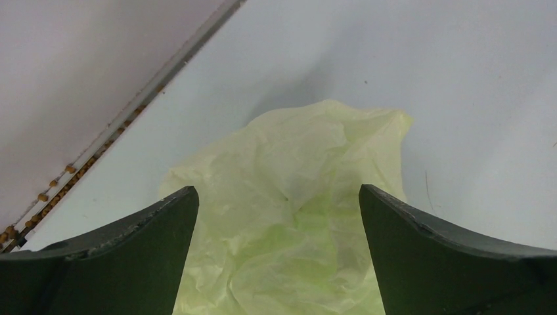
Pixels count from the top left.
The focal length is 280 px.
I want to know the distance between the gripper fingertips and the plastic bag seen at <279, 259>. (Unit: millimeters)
~39 mm

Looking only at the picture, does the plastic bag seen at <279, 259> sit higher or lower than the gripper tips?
lower

